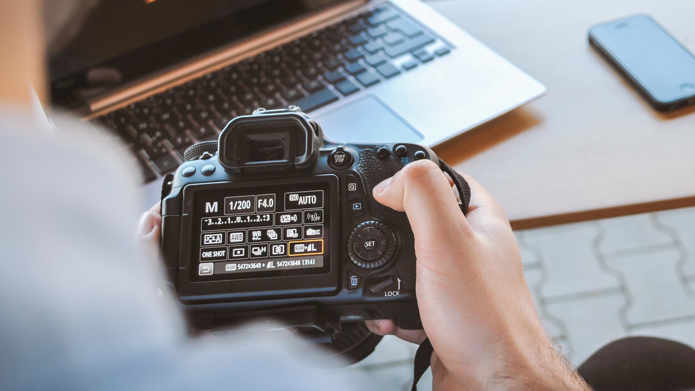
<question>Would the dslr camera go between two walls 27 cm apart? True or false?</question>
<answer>True.</answer>
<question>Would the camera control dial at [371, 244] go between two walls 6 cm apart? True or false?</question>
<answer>True.</answer>
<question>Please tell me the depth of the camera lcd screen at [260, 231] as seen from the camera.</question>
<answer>38.7 cm.</answer>
